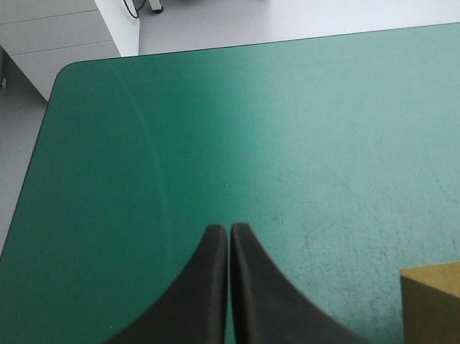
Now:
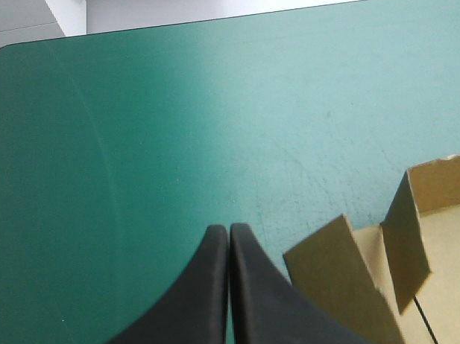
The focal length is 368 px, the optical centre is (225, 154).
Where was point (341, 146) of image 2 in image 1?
[393, 173]
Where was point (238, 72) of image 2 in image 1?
[288, 94]
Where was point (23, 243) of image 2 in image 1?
[78, 247]
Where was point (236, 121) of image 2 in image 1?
[285, 142]
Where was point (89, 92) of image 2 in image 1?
[145, 108]
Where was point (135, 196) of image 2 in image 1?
[184, 210]
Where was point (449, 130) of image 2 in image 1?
out of view
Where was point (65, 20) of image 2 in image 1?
[120, 39]
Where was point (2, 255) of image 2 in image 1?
[59, 257]
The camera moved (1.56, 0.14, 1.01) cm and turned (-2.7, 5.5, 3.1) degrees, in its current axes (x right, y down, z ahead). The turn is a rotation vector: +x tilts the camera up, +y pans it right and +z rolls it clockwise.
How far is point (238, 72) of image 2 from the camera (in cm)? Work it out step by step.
Match in image 1: (288, 94)
Lens distortion: small
Without the rotation = (288, 94) rotated by (2.7, -5.5, -3.1) degrees = (249, 74)
Parallax in x = 249 - 238 = 11 px
Pixels from centre = 249 - 225 = 24 px
Depth = (focal length * move right - pixels from centre * move ahead) / parallax = (368 * 1.56 - 24 * 1.01) / 11 = (574.08 - 24.24) / 11 = 549.84 / 11 = 50.0 cm
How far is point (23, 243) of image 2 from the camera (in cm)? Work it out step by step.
Match in image 1: (78, 247)
Lens distortion: small
Without the rotation = (78, 247) rotated by (2.7, -5.5, -3.1) degrees = (42, 241)
Parallax in x = 42 - 23 = 19 px
Pixels from centre = 42 - 225 = -183 px
Depth = (focal length * move right - pixels from centre * move ahead) / parallax = (368 * 1.56 - (-183) * 1.01) / 19 = (574.08 - (-184.83)) / 19 = 758.91 / 19 = 39.9 cm
